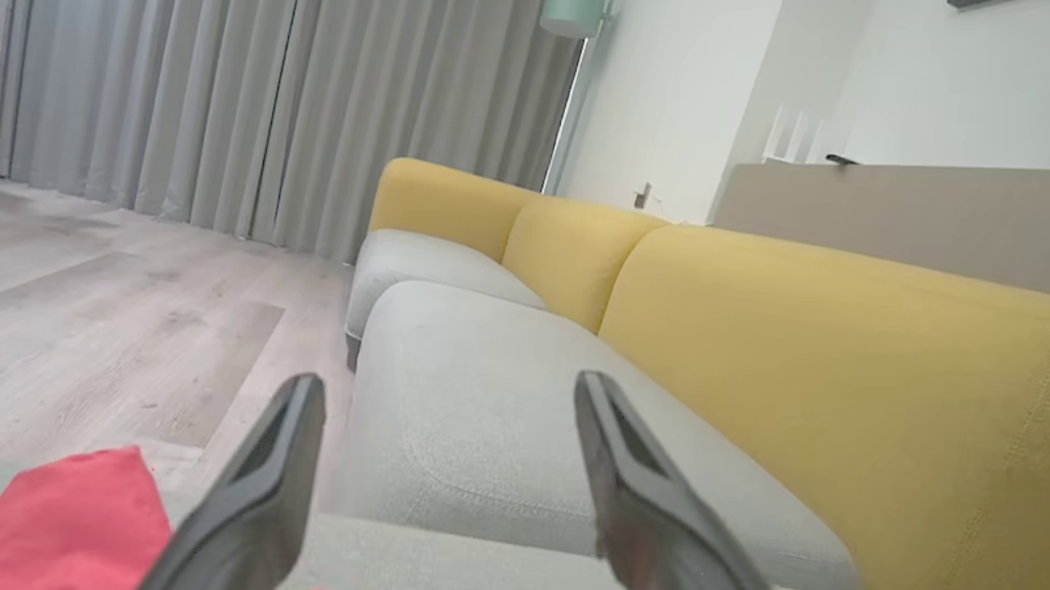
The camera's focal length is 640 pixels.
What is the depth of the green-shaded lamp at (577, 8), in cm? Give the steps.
True size ≈ 29.4 cm
Edges: (545, 2), (606, 14)
Apparent size = sqrt((606 - 545)^2 + (14 - 2)^2) = 62 px
Distance = focal length * true size / apparent size = 640 * 29.4 / 62 = 303.5 cm
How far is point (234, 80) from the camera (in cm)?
333.3
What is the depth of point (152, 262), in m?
2.452
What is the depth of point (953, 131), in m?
1.450
